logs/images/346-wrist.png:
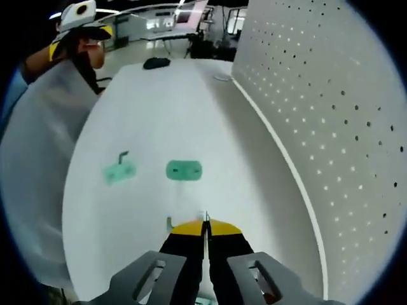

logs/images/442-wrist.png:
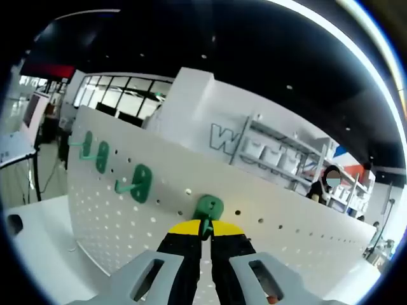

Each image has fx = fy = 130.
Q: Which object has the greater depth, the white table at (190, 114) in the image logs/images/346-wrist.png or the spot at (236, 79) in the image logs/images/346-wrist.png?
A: the spot at (236, 79) in the image logs/images/346-wrist.png
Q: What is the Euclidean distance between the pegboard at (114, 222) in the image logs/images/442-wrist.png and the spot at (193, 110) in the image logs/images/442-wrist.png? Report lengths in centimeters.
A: 246.3 cm
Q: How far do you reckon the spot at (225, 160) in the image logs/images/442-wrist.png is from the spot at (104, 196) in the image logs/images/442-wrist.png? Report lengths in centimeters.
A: 250.3 cm
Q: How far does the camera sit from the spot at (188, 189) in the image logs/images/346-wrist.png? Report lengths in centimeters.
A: 16.0 cm
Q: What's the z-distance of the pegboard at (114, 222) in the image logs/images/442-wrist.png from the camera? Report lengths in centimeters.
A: 14.5 cm
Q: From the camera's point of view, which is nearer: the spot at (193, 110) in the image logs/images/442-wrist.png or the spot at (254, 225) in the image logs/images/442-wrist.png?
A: the spot at (254, 225) in the image logs/images/442-wrist.png
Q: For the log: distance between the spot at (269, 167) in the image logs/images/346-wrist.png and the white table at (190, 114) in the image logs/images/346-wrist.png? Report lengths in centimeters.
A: 16.4 cm
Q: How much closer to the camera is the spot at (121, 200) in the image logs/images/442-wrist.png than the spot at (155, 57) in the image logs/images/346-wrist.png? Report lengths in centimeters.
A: 22.4 cm
